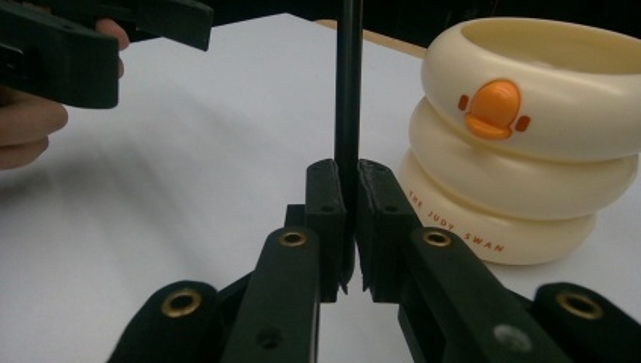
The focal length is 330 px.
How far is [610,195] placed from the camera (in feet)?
0.447

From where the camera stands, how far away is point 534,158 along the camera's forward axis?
0.126 meters

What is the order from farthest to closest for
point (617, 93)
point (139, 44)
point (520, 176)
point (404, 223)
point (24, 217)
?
point (139, 44), point (24, 217), point (520, 176), point (617, 93), point (404, 223)

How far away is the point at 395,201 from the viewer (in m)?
0.079

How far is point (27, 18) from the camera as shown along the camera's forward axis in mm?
100

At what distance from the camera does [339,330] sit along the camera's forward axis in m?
0.142

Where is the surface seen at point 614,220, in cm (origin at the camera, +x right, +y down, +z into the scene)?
(17.9, 2.4, 19.9)

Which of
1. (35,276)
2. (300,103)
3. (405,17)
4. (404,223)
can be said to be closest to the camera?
(404,223)

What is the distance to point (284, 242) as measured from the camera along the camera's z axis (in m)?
0.070

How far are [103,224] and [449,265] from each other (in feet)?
0.627

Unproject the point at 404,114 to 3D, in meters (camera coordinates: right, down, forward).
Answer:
(0.076, -0.060, 0.296)

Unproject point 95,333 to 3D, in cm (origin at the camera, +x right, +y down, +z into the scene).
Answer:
(-9.5, 6.4, 13.8)

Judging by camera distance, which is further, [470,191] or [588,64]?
[588,64]

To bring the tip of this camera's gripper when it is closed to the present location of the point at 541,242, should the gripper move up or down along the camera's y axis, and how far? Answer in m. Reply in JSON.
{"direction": "down", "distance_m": 0.022}

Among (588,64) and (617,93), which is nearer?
(617,93)

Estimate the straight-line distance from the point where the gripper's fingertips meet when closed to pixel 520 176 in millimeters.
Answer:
73

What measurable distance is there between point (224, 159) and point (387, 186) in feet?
0.567

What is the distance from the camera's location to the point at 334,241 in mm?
76

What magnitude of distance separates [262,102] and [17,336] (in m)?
0.230

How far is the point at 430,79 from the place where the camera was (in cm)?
15.0

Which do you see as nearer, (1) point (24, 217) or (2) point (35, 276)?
(2) point (35, 276)

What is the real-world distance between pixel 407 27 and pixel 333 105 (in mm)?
1245

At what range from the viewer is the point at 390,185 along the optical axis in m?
0.087

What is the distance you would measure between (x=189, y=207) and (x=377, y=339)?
128 mm

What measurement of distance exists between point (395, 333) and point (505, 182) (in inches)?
3.10

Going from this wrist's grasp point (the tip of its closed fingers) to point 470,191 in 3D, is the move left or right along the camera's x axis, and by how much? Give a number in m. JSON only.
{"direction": "right", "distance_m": 0.056}

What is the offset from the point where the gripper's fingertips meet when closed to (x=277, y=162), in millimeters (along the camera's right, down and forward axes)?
(-39, -20, 122)
